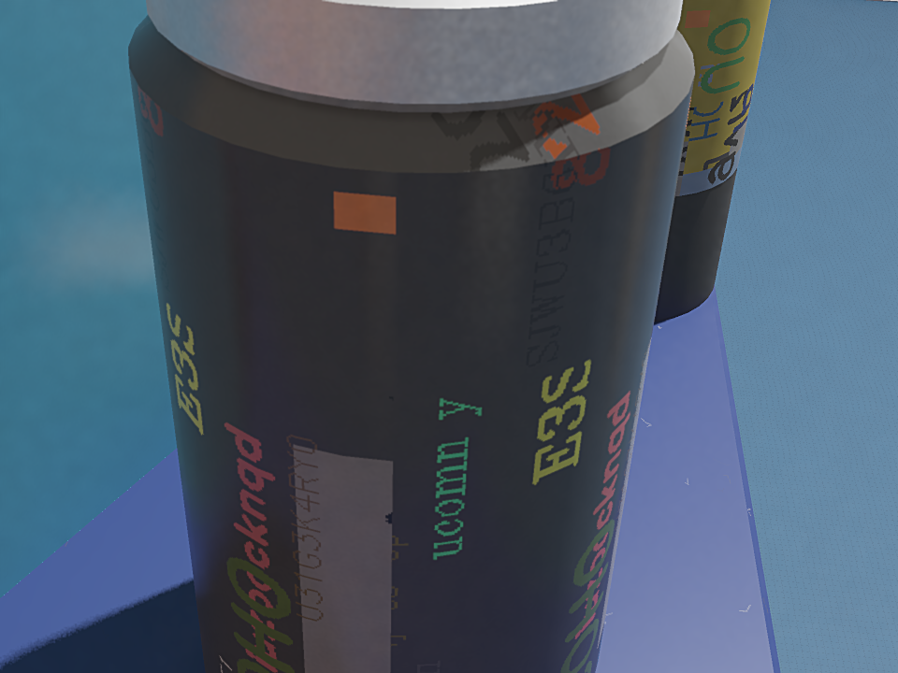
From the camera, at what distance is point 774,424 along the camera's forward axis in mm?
1543

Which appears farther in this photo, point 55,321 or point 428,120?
point 55,321

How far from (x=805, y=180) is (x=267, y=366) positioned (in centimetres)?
205.5

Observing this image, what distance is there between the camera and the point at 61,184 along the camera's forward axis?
0.23m

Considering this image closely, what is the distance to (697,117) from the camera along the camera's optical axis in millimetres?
301

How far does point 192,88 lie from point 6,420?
0.368 ft

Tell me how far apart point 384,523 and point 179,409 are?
38mm

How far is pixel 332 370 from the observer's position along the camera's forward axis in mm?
153

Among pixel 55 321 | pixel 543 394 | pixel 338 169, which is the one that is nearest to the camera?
pixel 338 169

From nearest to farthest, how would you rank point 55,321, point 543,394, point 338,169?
point 338,169, point 543,394, point 55,321

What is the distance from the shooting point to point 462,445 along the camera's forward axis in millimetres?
161

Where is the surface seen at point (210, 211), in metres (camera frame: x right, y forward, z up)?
(-0.029, 0.149, 0.015)

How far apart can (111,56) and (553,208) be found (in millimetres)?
118

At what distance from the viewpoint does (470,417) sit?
0.518ft

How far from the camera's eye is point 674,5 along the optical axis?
149 mm

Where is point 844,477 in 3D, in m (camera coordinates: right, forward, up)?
(0.481, 1.466, -0.171)

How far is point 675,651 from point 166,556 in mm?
109

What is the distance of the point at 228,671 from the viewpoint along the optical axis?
207mm

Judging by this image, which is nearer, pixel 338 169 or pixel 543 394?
pixel 338 169

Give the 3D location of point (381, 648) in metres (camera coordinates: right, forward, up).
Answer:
(-0.010, 0.183, -0.047)

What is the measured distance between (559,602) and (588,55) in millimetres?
91

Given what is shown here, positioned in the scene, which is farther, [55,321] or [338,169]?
[55,321]

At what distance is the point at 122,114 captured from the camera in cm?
23.3
